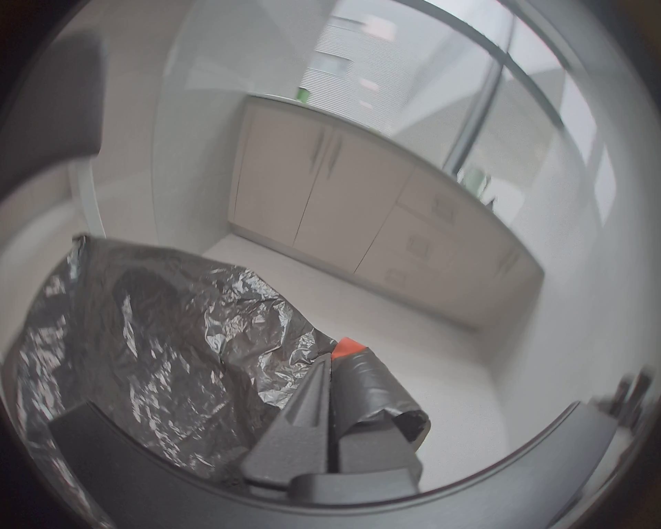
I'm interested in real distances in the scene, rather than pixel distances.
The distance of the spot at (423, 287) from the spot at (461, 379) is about 63.8 cm.
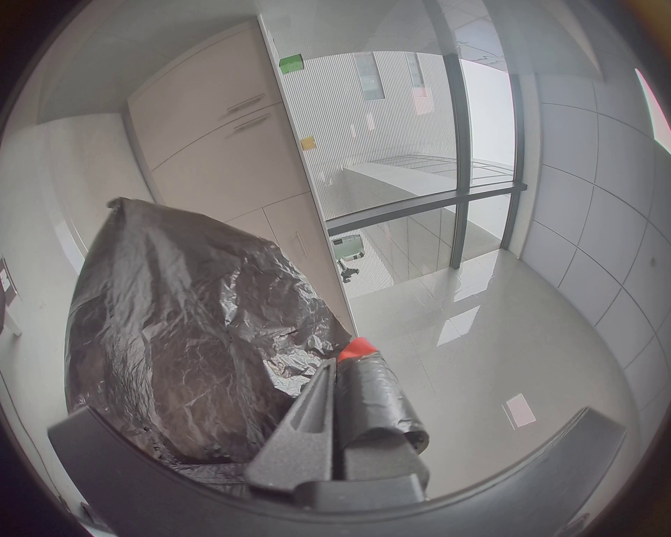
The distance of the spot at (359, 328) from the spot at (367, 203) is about 106.6 cm.
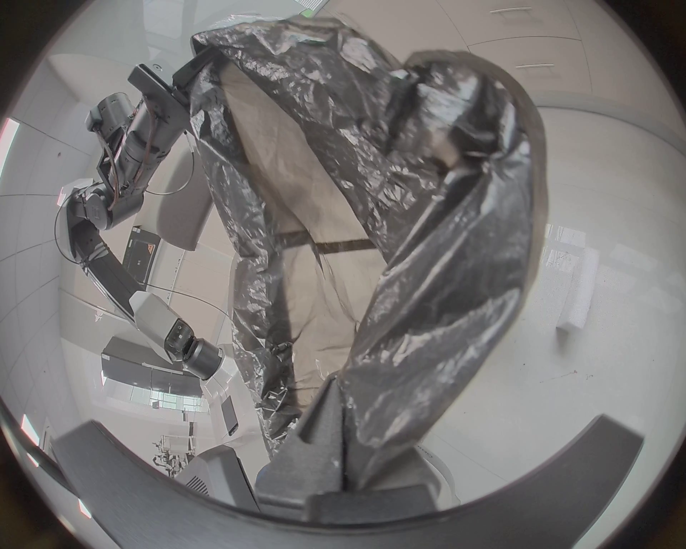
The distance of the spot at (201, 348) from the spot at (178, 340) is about 5.4 cm.
